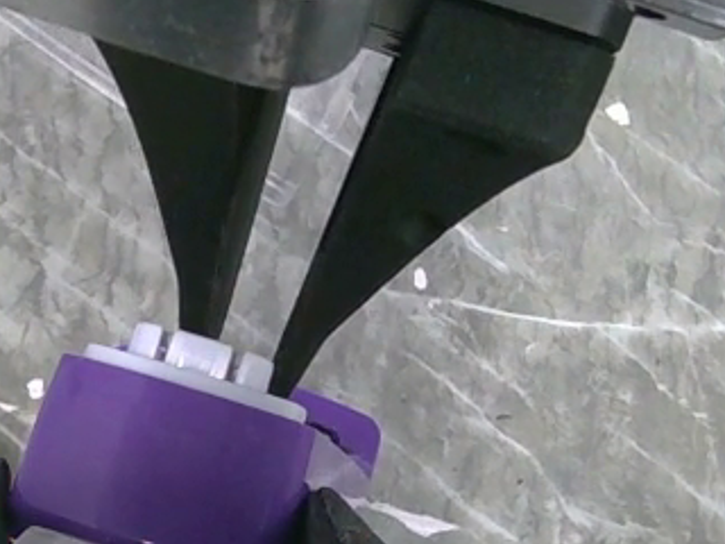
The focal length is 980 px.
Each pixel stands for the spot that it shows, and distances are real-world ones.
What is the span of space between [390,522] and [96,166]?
0.17m

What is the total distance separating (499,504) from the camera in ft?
1.13

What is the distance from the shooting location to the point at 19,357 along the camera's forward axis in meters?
0.32

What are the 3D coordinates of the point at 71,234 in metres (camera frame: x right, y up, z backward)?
(-0.104, 0.014, -0.342)

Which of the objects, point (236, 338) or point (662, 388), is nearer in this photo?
point (236, 338)

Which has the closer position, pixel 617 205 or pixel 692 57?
pixel 617 205

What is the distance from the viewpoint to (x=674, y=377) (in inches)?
14.71

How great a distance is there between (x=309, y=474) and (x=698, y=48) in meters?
0.34

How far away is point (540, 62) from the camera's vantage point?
0.12 meters

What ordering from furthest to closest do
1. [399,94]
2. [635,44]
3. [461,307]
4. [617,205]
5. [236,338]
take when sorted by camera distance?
[635,44] > [617,205] > [461,307] > [236,338] > [399,94]

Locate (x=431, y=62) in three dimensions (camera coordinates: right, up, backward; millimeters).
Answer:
(7, 23, -115)

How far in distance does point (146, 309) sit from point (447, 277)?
0.11 m

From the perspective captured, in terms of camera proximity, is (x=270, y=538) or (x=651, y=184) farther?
(x=651, y=184)

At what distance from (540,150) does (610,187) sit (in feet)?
0.93

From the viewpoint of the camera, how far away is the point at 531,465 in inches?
13.82

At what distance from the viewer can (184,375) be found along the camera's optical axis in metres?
0.13

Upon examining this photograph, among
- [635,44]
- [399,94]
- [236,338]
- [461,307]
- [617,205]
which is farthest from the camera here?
[635,44]

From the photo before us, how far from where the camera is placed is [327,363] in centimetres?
34.7

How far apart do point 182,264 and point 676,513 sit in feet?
0.81

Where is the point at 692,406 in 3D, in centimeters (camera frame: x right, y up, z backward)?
(11.7, -5.0, -37.2)

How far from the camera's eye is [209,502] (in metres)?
0.13

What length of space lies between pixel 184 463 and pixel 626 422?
264 mm

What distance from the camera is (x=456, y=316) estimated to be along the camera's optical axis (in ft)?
1.19
